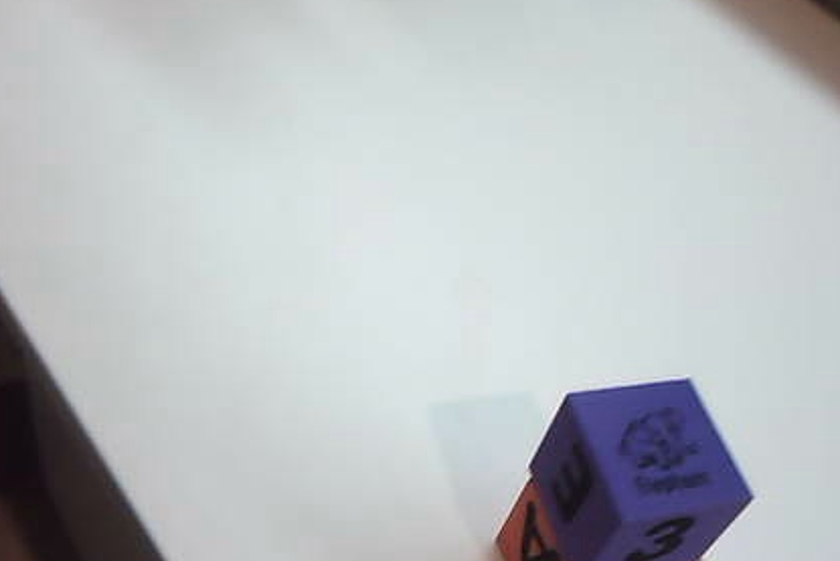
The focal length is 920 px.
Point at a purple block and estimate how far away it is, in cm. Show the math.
Position in the image: (638, 476)
Opposite edges: (546, 508), (723, 444)
Apparent size = sqrt((723 - 546)**2 + (508 - 444)**2) = 188 px
Real size ~ 6.6 cm
Distance = focal length * real size / apparent size = 920 * 6.6 / 188 = 32.3 cm
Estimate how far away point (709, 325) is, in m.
0.50
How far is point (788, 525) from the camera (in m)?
0.42
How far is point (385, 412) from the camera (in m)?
0.41
